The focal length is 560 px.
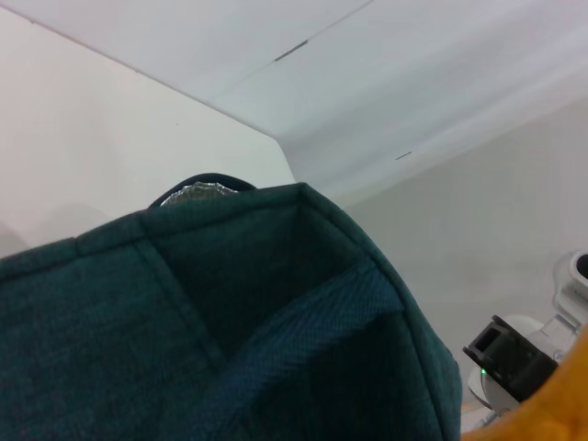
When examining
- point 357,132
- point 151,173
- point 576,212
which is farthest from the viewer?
point 576,212

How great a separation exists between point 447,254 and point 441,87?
27.34 inches

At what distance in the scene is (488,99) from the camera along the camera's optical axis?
3.580 feet

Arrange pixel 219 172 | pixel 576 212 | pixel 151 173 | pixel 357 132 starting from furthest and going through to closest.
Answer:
pixel 576 212
pixel 357 132
pixel 219 172
pixel 151 173

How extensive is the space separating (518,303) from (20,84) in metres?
1.384

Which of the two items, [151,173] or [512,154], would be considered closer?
[151,173]

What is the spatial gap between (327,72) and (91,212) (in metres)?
0.395

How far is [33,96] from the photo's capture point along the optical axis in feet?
1.336

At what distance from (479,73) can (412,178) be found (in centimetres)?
60.5

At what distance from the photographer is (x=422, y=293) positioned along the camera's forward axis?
1541mm

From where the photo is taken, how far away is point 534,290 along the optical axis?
1476 mm

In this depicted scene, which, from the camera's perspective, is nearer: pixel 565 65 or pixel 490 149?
pixel 565 65

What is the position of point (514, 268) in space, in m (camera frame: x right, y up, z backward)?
(0.593, -0.120, -1.481)

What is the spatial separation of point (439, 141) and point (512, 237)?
393 mm

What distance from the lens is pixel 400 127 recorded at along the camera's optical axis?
3.428 feet

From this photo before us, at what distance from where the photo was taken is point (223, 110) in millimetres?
705

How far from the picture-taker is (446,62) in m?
0.819

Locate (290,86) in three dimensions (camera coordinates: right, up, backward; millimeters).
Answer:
(4, 172, -709)

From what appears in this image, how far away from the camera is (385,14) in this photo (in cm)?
61.8

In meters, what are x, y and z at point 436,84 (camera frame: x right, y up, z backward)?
(0.237, 0.221, -0.896)

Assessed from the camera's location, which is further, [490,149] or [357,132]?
[490,149]

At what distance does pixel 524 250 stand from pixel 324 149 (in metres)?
0.747

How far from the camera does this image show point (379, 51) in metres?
0.707
